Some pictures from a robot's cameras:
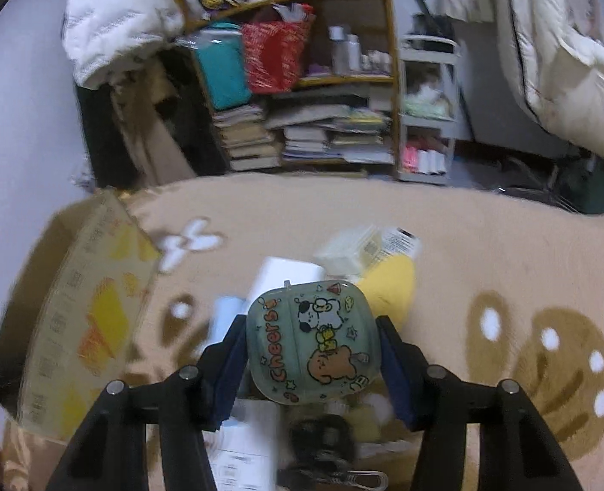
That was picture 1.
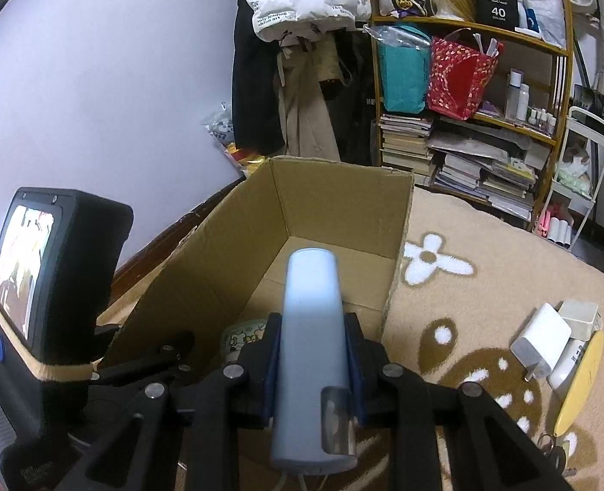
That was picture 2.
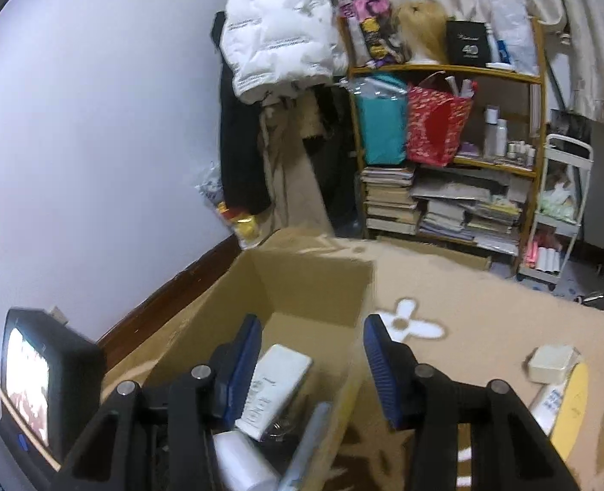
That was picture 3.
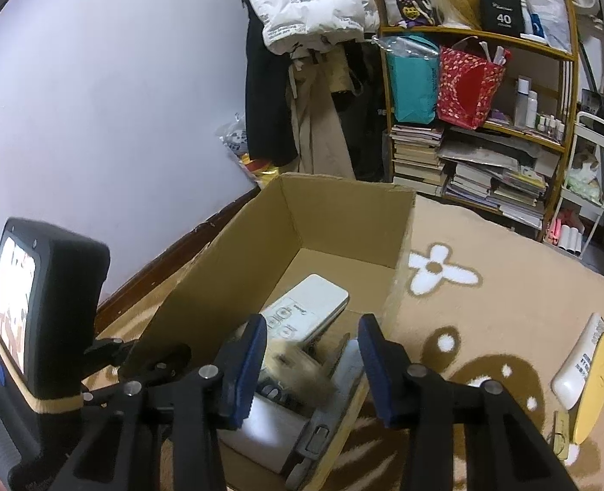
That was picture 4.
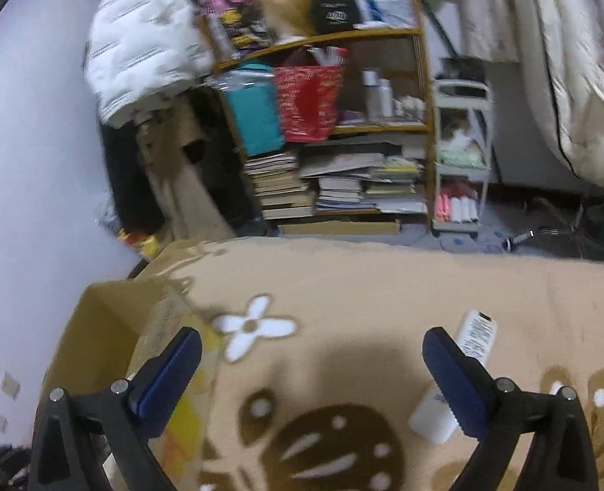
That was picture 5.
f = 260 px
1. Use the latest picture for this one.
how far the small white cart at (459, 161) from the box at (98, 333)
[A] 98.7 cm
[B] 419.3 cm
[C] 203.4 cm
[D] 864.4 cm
[A]
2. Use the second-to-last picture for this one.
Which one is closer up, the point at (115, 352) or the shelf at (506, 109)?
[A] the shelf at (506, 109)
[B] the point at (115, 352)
[B]
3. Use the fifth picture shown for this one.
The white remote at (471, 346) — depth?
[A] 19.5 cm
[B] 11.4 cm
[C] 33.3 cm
[A]
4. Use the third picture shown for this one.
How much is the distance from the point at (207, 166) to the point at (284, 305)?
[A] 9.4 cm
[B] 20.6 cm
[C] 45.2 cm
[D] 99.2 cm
[D]
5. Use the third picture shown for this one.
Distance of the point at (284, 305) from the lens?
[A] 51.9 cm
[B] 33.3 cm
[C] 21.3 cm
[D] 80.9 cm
[B]
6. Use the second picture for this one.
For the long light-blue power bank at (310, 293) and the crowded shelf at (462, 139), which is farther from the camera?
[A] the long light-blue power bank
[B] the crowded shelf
[B]
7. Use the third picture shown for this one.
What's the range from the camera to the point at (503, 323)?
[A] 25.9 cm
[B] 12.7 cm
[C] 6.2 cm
[A]
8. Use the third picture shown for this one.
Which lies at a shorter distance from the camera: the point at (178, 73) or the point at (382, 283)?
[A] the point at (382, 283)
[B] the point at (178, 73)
[A]
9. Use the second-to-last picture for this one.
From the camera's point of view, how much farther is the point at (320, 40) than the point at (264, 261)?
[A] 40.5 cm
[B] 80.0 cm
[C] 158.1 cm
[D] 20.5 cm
[A]
